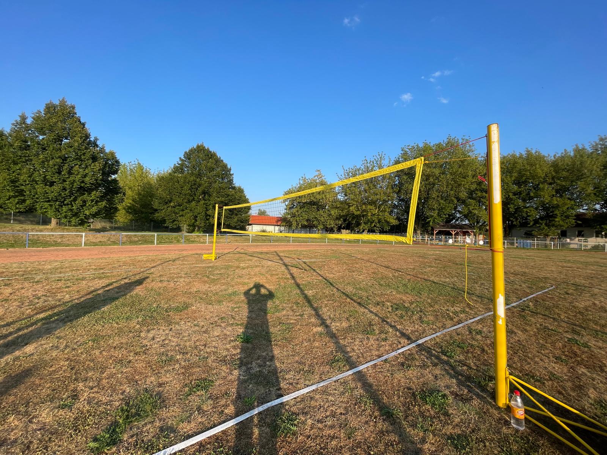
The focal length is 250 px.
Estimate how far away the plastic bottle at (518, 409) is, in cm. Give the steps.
Opposite edges: (515, 389), (519, 429)
Real span ~ 37.4 cm
Apparent span = sqrt((519 - 515)**2 + (429 - 389)**2) = 40 px
Distance from the camera = focal length * real span / apparent span = 250 * 37.4 / 40 = 233.8 cm
